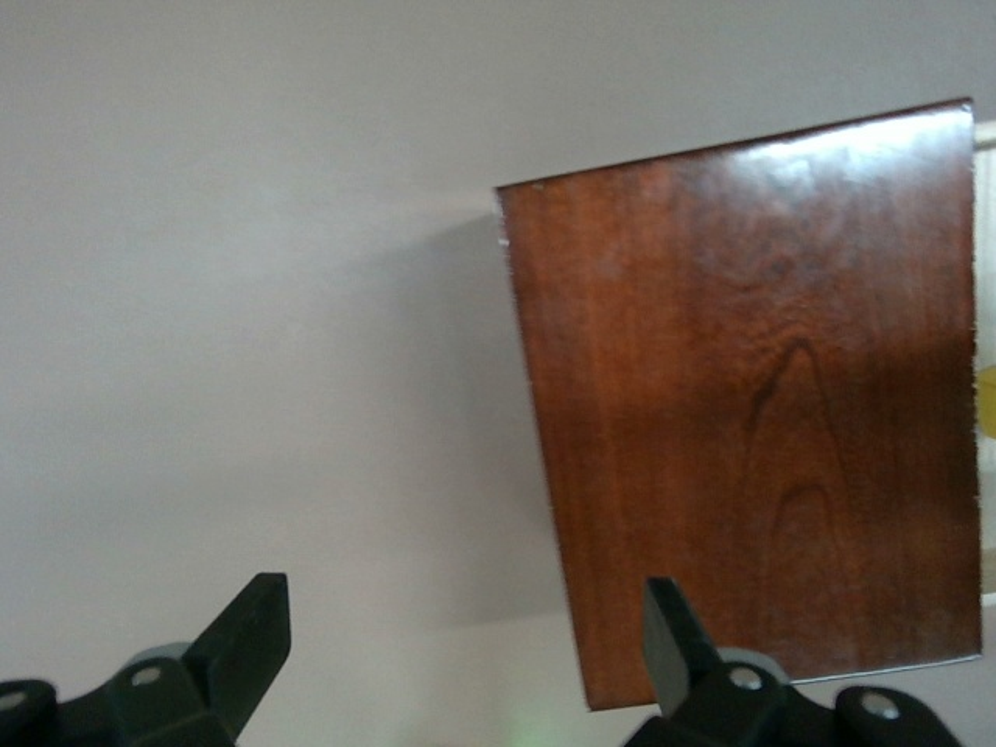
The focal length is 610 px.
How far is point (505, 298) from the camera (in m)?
0.556
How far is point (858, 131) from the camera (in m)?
0.321
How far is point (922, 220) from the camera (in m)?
0.330
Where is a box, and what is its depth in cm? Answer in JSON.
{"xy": [763, 403], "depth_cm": 35.4}
